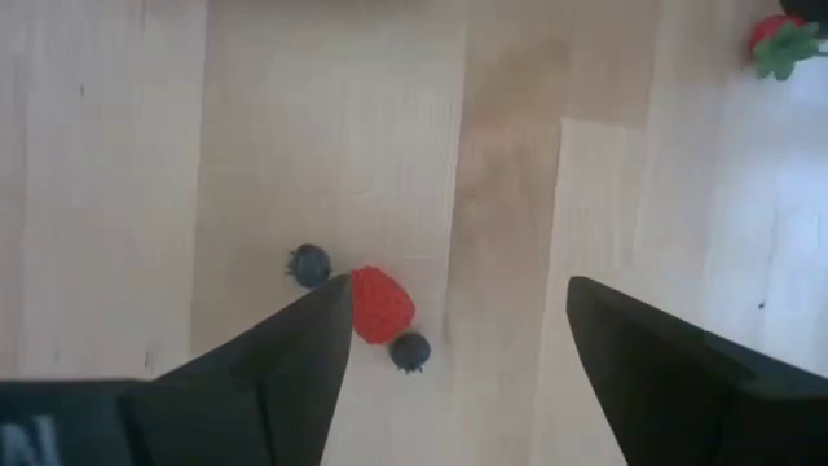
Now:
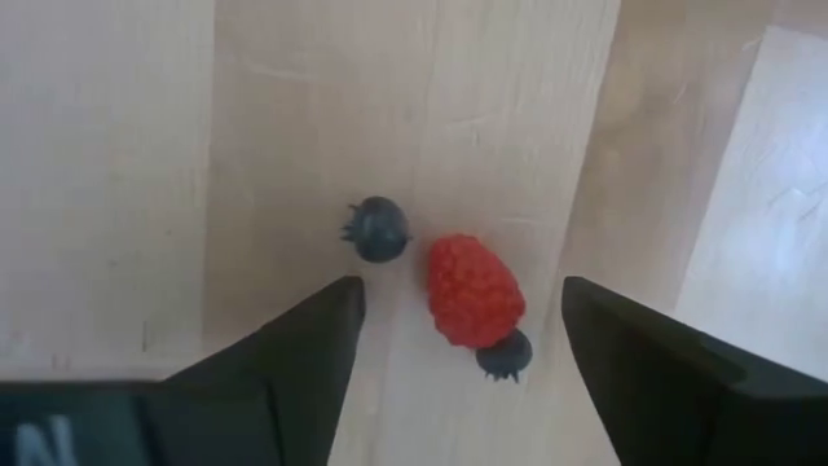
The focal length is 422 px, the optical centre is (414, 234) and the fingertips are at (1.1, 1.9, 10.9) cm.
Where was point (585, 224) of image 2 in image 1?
[461, 256]
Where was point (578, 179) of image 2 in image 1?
[451, 225]
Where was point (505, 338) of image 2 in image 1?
[403, 338]
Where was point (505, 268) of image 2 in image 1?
[402, 289]
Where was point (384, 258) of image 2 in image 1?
[314, 283]
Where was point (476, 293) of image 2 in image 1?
[379, 304]
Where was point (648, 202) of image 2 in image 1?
[506, 237]
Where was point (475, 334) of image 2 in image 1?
[383, 336]
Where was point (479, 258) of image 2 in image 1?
[382, 282]
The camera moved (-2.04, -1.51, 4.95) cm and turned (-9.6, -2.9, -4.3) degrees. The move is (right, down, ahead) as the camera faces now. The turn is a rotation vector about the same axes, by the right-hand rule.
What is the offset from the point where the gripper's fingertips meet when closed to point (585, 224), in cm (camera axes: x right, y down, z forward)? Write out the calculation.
In image 1: (461, 256)
Lens distortion: small
Without the rotation = (461, 256) rotated by (9.6, 2.9, 4.3) degrees = (484, 189)
Disparity in x = 484 - 585 = -101 px
Pixels from centre = 484 - 414 = 70 px
Depth = (focal length * move right - pixels from centre * move ahead) / disparity = (422 * (-2.04) - 70 * 4.95) / (-101) = (-860.88 - 346.5) / (-101) = -1207.38 / (-101) = 12.0 cm
Right of the camera = (x - centre x) * depth / focal length = (585 - 414) * 12.0 / 422 = 4.9 cm
Down from the camera = (y - centre y) * depth / focal length = (224 - 234) * 12.0 / 422 = -0.3 cm
Offset = (right, down, depth) - fingertips = (4.9, -0.3, 12.0) - (1.1, 1.9, 10.9) = (3.8, -2.2, 1.1) cm
Between the fingers? no
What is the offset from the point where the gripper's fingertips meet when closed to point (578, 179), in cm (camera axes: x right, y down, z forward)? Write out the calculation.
In image 1: (451, 225)
Lens distortion: small
Without the rotation = (451, 225) rotated by (9.6, 2.9, 4.3) degrees = (477, 157)
Disparity in x = 477 - 578 = -101 px
Pixels from centre = 477 - 414 = 63 px
Depth = (focal length * move right - pixels from centre * move ahead) / disparity = (422 * (-2.04) - 63 * 4.95) / (-101) = (-860.88 - 311.85) / (-101) = -1172.73 / (-101) = 11.6 cm
Right of the camera = (x - centre x) * depth / focal length = (578 - 414) * 11.6 / 422 = 4.5 cm
Down from the camera = (y - centre y) * depth / focal length = (179 - 234) * 11.6 / 422 = -1.5 cm
Offset = (right, down, depth) - fingertips = (4.5, -1.5, 11.6) - (1.1, 1.9, 10.9) = (3.4, -3.4, 0.7) cm
Between the fingers? no
